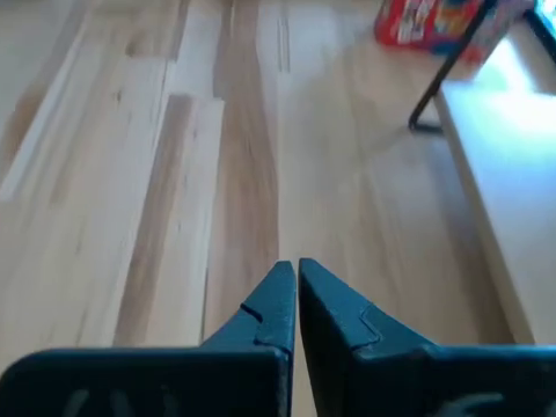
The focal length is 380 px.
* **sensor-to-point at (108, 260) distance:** 8.4 in
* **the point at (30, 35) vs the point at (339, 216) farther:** the point at (30, 35)
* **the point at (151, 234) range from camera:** 8.9 in
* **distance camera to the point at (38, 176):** 9.2 in
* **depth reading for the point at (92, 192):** 9.2 in
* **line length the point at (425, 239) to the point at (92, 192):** 8.9 in
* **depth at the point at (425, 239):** 10.4 in
